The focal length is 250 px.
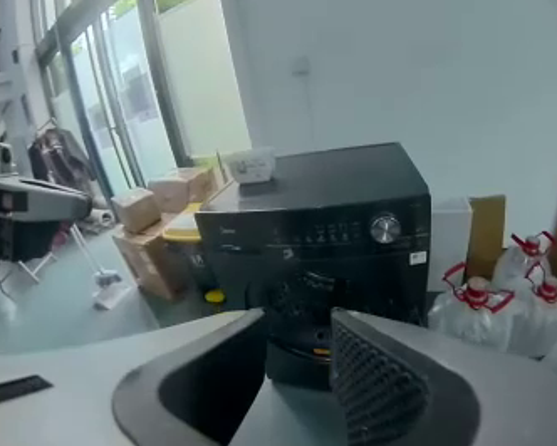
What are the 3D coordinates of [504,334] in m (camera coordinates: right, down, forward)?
(0.648, 0.362, 0.567)

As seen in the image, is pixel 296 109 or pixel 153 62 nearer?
pixel 296 109

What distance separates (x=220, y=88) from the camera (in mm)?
1598

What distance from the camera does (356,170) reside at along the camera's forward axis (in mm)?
690

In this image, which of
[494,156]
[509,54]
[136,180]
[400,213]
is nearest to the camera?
[400,213]

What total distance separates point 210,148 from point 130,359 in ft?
6.593

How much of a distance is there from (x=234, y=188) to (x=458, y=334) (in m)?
0.806

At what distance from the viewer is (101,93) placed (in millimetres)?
2124

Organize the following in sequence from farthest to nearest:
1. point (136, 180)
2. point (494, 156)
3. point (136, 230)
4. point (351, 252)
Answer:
point (136, 180), point (136, 230), point (494, 156), point (351, 252)

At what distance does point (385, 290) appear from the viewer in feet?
2.004

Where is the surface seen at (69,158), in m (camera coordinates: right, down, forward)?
(-2.462, -0.653, 2.458)

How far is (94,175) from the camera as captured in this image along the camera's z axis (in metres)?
2.721

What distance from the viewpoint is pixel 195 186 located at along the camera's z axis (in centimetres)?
168.8

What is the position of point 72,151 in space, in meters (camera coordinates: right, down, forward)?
(-2.442, -0.738, 2.475)

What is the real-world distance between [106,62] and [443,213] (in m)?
3.020

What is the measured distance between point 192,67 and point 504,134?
2023 mm

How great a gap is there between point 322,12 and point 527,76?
3.254 ft

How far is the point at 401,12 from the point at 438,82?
1.171 feet

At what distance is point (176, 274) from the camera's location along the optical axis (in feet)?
5.277

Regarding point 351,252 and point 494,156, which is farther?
point 494,156

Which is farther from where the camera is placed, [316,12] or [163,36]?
[163,36]

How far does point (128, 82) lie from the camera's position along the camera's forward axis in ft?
6.426

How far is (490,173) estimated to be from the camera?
96.3cm
